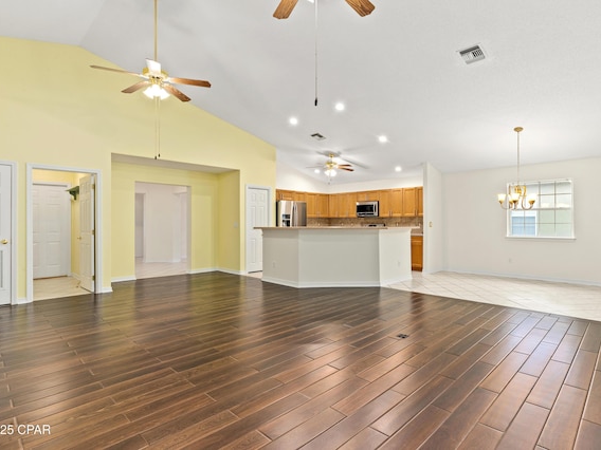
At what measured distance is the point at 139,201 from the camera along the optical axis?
37.7 feet

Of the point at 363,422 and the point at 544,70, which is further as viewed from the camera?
the point at 544,70

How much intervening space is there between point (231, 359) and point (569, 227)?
7106 mm

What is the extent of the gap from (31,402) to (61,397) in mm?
164

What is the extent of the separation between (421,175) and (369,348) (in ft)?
21.9

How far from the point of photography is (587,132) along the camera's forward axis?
5.27 meters

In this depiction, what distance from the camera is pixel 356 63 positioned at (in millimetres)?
4561

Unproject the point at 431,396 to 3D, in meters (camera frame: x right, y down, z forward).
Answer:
(0.88, 1.15, 2.18)

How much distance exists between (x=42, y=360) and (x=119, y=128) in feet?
14.2

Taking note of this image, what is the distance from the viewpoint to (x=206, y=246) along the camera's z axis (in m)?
8.39

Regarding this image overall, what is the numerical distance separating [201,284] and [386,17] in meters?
5.35

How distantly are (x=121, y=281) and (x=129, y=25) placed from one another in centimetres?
468

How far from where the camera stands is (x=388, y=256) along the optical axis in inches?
246

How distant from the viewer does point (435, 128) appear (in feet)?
19.4

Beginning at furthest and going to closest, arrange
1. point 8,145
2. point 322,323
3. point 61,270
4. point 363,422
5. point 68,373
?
point 61,270, point 8,145, point 322,323, point 68,373, point 363,422

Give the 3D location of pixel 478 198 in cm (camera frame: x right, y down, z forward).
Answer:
(421, -63, 760)

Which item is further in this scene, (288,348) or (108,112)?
(108,112)

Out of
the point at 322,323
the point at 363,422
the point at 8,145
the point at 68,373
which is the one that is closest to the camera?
the point at 363,422

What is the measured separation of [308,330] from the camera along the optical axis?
360 centimetres

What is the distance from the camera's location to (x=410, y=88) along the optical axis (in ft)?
16.0

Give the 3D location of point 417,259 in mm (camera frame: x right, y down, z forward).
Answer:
(2995, 879, 8291)

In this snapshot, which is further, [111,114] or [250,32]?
[111,114]

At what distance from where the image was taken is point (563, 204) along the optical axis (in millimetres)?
6537
